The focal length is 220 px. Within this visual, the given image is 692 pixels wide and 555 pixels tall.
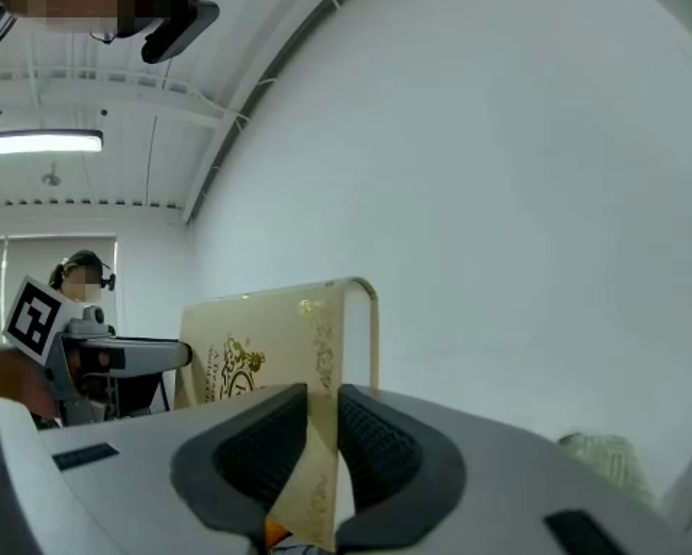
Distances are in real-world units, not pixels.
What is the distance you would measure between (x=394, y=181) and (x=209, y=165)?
183.6 cm

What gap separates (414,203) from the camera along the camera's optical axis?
0.621m

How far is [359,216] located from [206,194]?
2.232 m

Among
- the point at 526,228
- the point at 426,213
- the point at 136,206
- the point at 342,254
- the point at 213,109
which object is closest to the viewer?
the point at 526,228

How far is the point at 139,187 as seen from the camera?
1.842 metres

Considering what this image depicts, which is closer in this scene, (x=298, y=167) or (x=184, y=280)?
(x=298, y=167)

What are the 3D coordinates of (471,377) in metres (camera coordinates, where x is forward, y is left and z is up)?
(0.520, -0.341, -0.266)

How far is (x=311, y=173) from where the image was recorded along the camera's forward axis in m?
0.907

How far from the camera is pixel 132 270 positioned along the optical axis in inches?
81.33

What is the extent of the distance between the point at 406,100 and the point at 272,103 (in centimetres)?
97.8

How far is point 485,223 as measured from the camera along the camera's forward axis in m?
0.496

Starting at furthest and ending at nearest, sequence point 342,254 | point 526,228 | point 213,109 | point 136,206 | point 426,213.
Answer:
point 136,206 > point 213,109 > point 342,254 > point 426,213 > point 526,228

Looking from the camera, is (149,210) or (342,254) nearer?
(342,254)

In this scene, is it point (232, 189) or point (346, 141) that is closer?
point (346, 141)

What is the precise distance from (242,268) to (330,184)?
93.3cm

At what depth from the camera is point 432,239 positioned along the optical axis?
0.592m

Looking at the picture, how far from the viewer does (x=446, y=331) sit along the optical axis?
0.571 metres

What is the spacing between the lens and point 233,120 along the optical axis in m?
1.265

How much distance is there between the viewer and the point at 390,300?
2.256ft

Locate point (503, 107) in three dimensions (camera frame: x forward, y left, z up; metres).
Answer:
(0.425, -0.418, 0.442)

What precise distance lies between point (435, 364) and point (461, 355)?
8.2 cm

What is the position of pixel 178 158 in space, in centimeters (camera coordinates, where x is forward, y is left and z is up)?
(167.2, 164.0, 120.4)

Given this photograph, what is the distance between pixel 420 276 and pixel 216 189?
2073 millimetres
